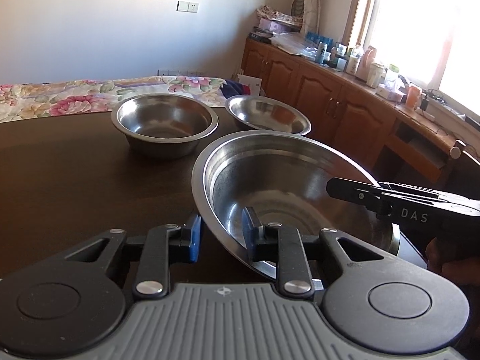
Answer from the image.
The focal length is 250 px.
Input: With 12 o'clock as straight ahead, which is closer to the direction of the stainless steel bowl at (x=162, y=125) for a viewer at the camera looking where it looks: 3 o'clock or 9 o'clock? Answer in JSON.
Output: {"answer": "9 o'clock"}
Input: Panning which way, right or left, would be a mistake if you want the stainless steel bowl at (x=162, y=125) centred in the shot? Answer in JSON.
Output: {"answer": "right"}
